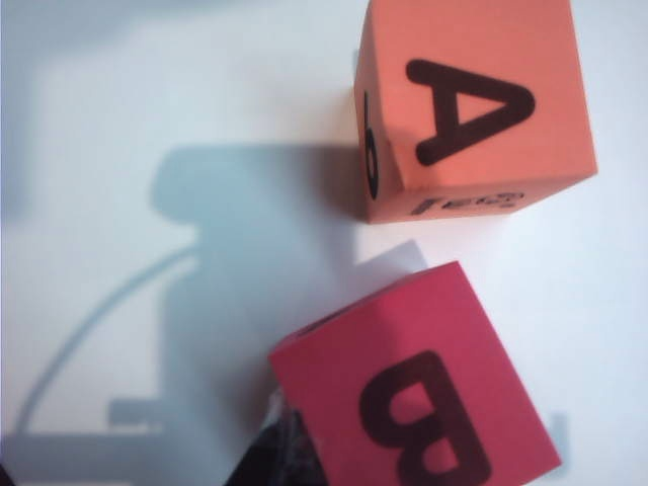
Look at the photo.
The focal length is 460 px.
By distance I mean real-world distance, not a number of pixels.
### What's the distance between point (563, 174) and point (79, 470)?
165 mm.

### Please tell me the depth of point (623, 272) as seen from the camera.
158 mm.

### Tell me the distance between the camera and point (563, 174).
106 mm.

### Report the depth value at point (98, 143).
160 mm.

### Can you tell how far point (277, 213) is from the camera?
158 mm.

### What depth does the camera see point (324, 281) at?
156 mm.

### Checking: how far is point (87, 467) from my camera right now?
147 mm.

### I'd like the distance from the camera to point (79, 470).
147 mm.

